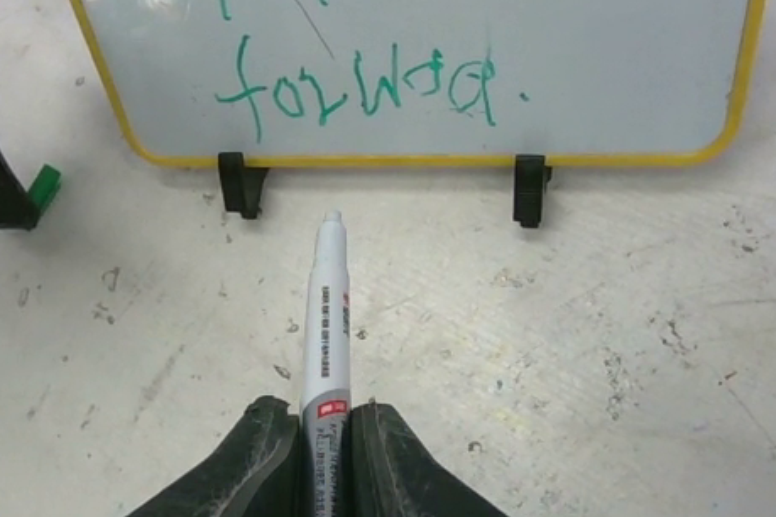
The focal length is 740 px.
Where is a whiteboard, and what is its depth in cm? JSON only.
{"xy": [305, 41], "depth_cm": 33.2}
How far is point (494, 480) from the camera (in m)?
0.33
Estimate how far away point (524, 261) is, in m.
0.35
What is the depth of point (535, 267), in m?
0.35
